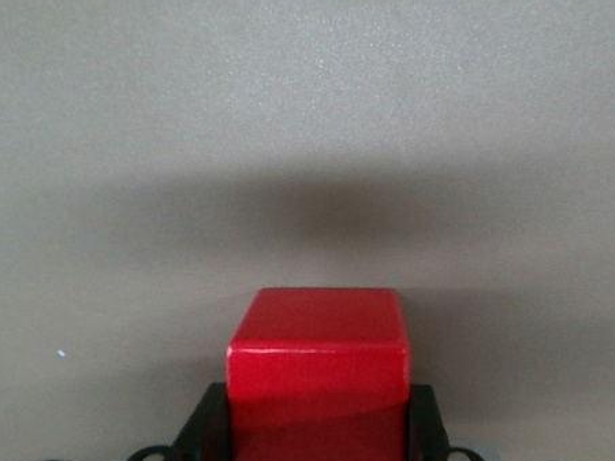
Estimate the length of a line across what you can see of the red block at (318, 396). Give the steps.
Actual size ≈ 4.8 cm
Edges: (228, 396), (407, 396)
Size in the image = 407 − 228 = 179 px
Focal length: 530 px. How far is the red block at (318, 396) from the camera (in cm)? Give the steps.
Depth = focal length × actual size / size in the image = 530 × 4.8 / 179 = 14.2 cm
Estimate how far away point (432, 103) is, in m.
0.167
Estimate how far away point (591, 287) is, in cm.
17.7
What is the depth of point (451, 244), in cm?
17.5
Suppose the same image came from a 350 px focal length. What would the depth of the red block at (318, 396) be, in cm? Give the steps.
Depth = focal length × actual size / size in the image = 350 × 4.8 / 179 = 9.4 cm
